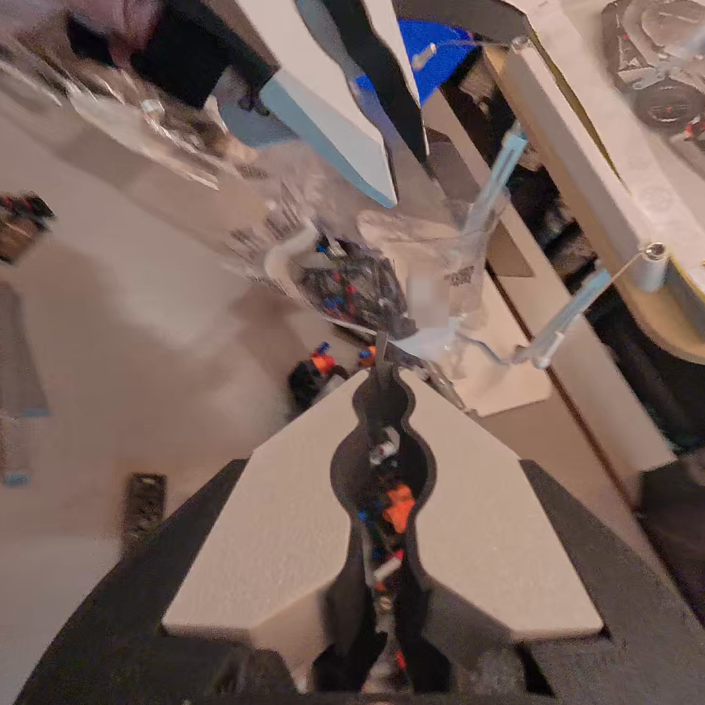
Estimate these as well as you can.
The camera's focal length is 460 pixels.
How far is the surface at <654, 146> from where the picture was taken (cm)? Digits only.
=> 30
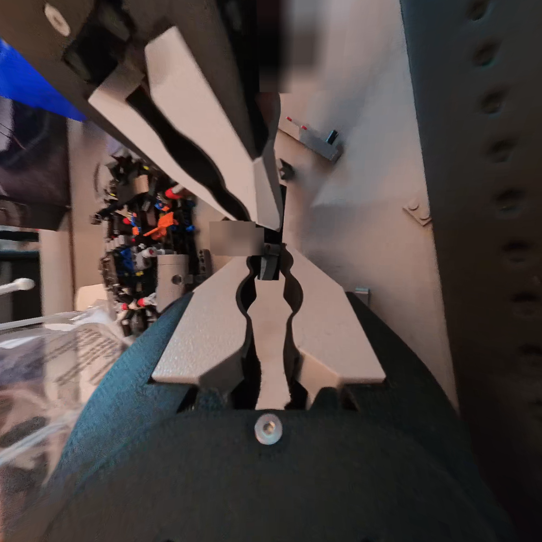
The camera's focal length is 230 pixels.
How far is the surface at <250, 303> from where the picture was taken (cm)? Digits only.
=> 11
